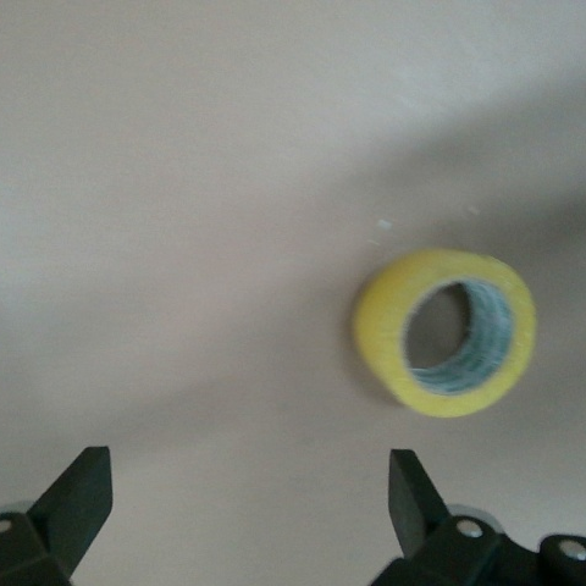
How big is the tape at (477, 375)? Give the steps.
Actual size: about 12.4 cm
Edges: (391, 264), (507, 391)
Apparent size = sqrt((507 - 391)^2 + (391 - 264)^2) = 172 px
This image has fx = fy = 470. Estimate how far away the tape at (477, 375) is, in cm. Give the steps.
Distance from the camera = focal length * actual size / apparent size = 470 * 12.4 / 172 = 33.9 cm
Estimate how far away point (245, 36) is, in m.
0.299
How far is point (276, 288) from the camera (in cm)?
33.1
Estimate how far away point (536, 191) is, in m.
0.345
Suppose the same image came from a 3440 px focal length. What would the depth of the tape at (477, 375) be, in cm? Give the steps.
Distance from the camera = focal length * actual size / apparent size = 3440 * 12.4 / 172 = 248.0 cm
